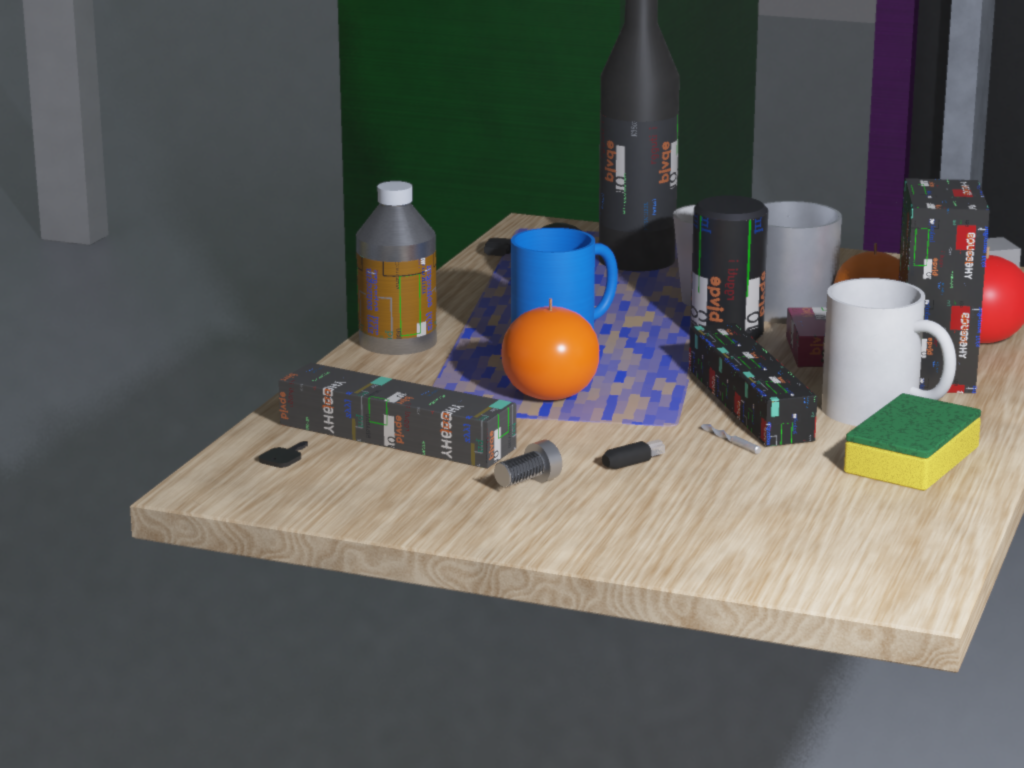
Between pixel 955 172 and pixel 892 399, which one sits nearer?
pixel 892 399

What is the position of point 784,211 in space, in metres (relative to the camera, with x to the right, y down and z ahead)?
(0.255, -0.162, 2.160)

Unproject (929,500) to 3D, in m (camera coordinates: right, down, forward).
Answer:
(0.314, 0.088, 1.737)

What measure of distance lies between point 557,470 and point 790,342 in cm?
37.0

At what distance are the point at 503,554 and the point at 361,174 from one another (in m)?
2.12

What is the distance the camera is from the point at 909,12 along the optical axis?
10.663 ft

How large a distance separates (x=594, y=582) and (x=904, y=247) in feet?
1.66

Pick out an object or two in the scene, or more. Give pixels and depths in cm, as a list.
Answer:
- can [729,263]: 202.3 cm
- bolt [531,464]: 175.2 cm

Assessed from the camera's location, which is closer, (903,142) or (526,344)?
(526,344)

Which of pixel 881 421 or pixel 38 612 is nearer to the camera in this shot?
pixel 881 421

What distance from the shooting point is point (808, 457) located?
1.82 metres

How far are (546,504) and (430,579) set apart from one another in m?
0.12

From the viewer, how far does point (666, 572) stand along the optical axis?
5.318 ft

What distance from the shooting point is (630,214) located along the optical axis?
2234 millimetres

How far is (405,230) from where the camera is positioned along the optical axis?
2007 mm

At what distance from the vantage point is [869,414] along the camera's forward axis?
187.1cm

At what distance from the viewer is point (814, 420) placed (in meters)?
1.84

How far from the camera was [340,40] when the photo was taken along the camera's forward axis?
11.937 ft
